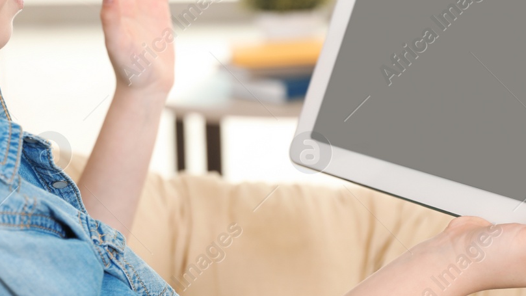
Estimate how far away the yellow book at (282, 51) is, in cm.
196.8
